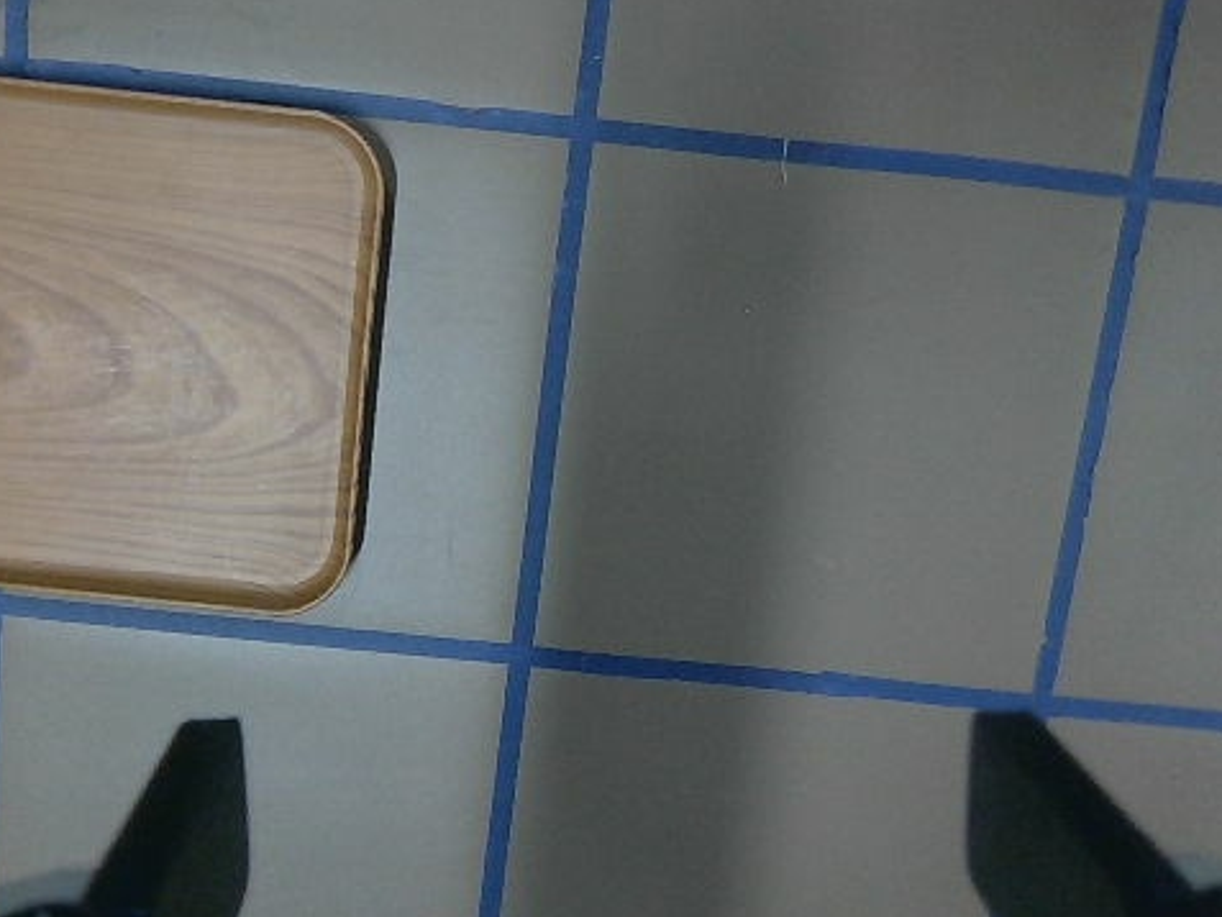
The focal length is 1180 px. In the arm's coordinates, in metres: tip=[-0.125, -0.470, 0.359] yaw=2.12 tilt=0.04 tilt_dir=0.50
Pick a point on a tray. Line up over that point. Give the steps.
Tray: at (24, 331)
Where the gripper would land: (536, 329)
Error right in the image ≈ -0.224 m
Error up in the image ≈ 0.001 m
Image right, in the arm's axes = (cos(yaw), sin(yaw)) = (cos(2.12), sin(2.12)) = (-0.522, 0.853)
Image up, in the arm's axes = (-sin(yaw), cos(yaw)) = (-0.853, -0.522)
Move = error right * image right + error up * image up = -0.224 * (-0.522, 0.853) + 0.001 * (-0.853, -0.522) = (0.116, -0.192) m
Goal = tip + move = (-0.125, -0.470) + (0.116, -0.192) = (-0.009, -0.662) m
Length of the move = sqrt(0.116^2 + (-0.192)^2) = 0.224 m
Already lined up (within 0.02 m)? 0.224 >= 0.02, so no
